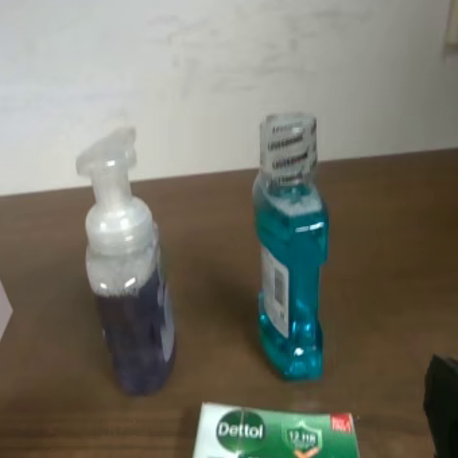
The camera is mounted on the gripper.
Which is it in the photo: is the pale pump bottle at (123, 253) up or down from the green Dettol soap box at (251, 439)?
up
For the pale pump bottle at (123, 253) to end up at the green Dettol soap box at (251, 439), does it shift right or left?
right
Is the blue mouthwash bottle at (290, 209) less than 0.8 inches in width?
no
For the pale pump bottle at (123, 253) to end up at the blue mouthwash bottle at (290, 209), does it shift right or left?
right
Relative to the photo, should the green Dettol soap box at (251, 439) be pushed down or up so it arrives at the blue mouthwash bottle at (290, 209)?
up
